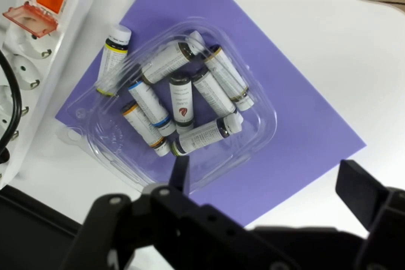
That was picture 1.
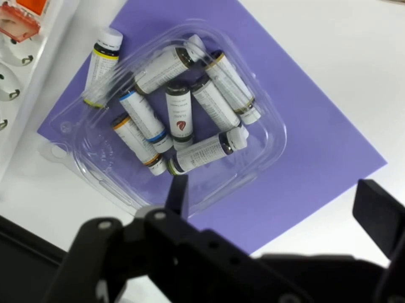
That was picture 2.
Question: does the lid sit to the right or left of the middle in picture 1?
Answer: Left

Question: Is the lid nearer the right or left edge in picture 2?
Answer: Left

